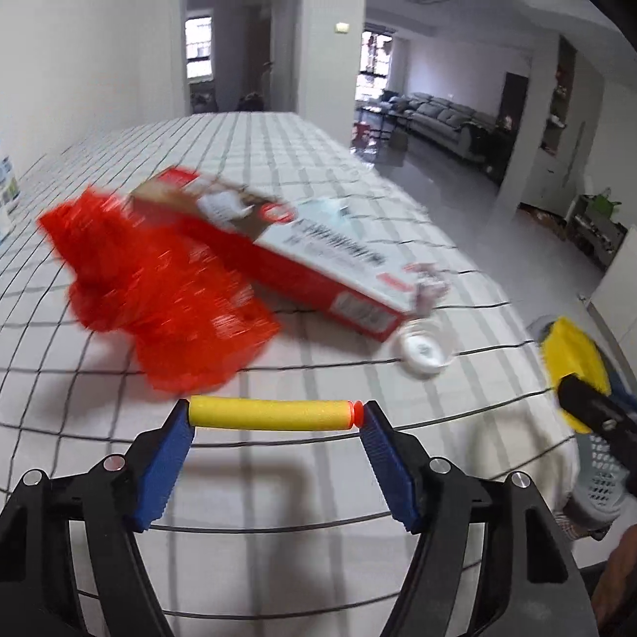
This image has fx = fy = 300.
How far away does the yellow foam dart at (273, 414) sit from the point where this was shot (cm)?
Roughly 11.1 centimeters from the viewpoint.
Before I go further, how long is the yellow foam dart at (273, 414) (cm)?
It's 6.4 centimeters long.
